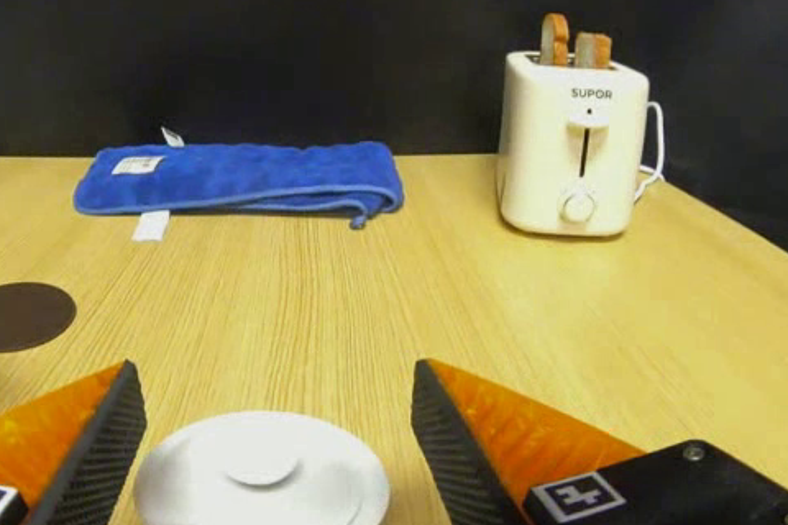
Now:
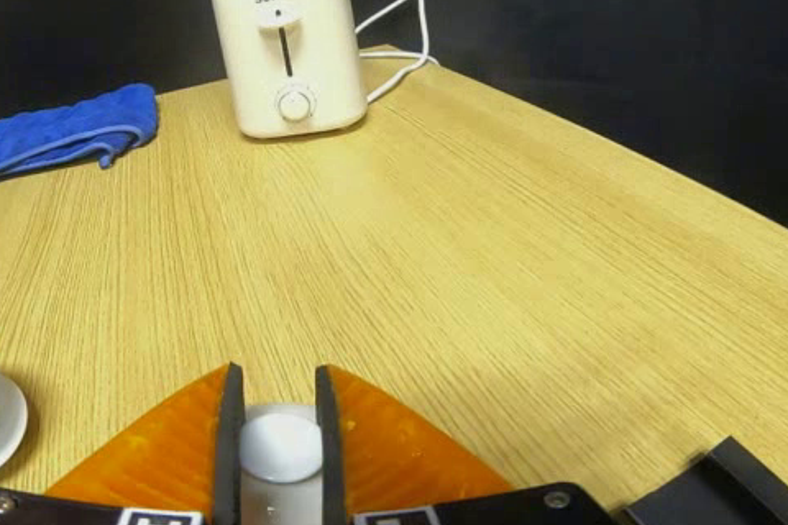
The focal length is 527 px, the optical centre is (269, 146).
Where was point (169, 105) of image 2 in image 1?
[407, 171]
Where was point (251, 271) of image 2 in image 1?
[566, 380]
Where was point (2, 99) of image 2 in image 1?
[226, 122]
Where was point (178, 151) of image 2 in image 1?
[435, 226]
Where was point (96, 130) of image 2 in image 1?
[349, 185]
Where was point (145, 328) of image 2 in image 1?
hidden
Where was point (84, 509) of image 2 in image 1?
on the gripper
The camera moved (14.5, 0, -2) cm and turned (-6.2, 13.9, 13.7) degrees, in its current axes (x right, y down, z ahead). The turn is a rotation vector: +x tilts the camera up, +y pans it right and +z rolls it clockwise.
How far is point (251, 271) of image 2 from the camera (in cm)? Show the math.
Match in image 1: (566, 380)
Lens distortion: too large to triangulate
Estimated depth ≈ 31.1 cm
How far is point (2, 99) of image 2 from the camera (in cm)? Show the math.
Match in image 1: (226, 122)
Lens distortion: too large to triangulate
Estimated depth ≈ 69.9 cm
